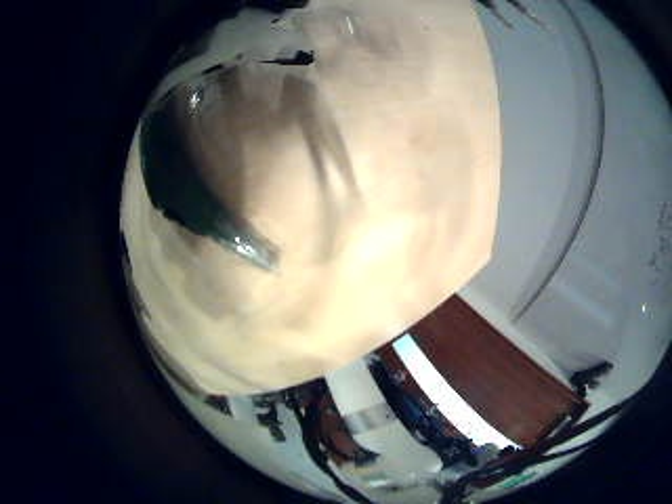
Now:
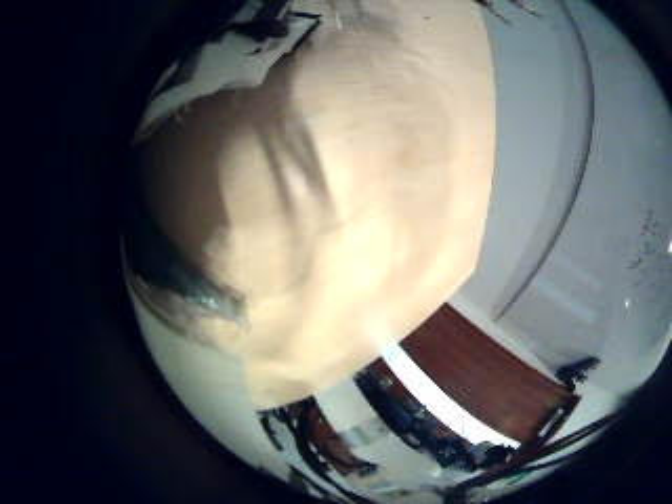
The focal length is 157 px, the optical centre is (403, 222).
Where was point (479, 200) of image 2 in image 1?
[491, 192]
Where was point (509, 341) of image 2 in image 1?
[524, 343]
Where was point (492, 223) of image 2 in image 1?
[511, 221]
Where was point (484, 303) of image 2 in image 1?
[501, 302]
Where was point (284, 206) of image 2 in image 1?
[323, 188]
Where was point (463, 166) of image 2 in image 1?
[472, 160]
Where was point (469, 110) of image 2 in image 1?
[475, 109]
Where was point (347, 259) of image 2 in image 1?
[370, 236]
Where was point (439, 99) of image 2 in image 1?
[447, 101]
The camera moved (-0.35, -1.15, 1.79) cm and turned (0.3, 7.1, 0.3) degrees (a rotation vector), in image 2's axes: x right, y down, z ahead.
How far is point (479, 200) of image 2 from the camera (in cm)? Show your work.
Match in image 1: (491, 192)
Lens distortion: too large to triangulate
Depth ~ 17.5 cm
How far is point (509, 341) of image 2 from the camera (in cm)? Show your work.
Match in image 1: (524, 343)
Lens distortion: too large to triangulate
Depth ~ 93.5 cm
